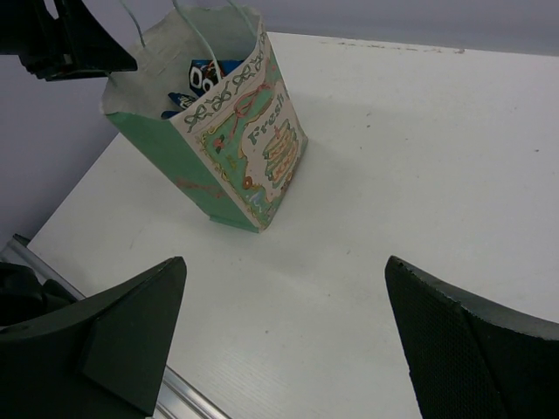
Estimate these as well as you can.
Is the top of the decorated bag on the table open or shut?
The top of the decorated bag is open.
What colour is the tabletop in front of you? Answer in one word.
White
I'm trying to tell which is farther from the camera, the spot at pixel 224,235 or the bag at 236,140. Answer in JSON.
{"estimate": "spot at pixel 224,235"}
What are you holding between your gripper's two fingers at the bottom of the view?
You aren't holding anything between those two fingers.
